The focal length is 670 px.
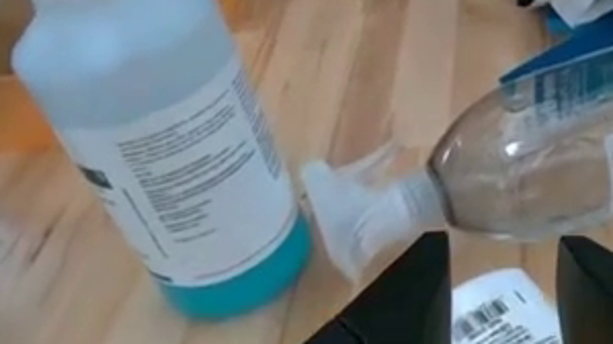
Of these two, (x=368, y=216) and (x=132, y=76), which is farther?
(x=368, y=216)

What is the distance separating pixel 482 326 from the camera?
0.265 meters

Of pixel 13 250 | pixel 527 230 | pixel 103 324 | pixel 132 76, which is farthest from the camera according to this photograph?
pixel 13 250

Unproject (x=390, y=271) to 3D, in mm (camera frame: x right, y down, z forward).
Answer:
(11, 13, 88)

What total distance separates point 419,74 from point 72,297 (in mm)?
268

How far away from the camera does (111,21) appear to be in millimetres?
273

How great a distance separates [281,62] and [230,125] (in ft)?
0.858

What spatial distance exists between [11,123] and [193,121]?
29.6cm

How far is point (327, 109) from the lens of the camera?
48.7 cm

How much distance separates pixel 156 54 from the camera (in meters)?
0.276

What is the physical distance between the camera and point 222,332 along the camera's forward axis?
1.167ft

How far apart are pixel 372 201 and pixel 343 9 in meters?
0.323

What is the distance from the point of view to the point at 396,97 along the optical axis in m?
0.474

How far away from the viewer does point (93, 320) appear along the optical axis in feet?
1.284

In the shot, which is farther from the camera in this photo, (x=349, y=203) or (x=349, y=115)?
(x=349, y=115)

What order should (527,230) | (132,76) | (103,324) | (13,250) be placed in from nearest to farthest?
(132,76)
(527,230)
(103,324)
(13,250)

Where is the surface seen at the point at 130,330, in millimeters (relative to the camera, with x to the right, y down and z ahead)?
(-89, 83, 377)

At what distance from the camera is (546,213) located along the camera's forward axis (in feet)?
0.998

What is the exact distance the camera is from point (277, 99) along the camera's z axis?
1.696 feet

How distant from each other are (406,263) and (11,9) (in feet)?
2.137

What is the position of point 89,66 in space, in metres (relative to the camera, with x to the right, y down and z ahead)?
(-0.081, -0.041, 0.276)

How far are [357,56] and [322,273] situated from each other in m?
0.226
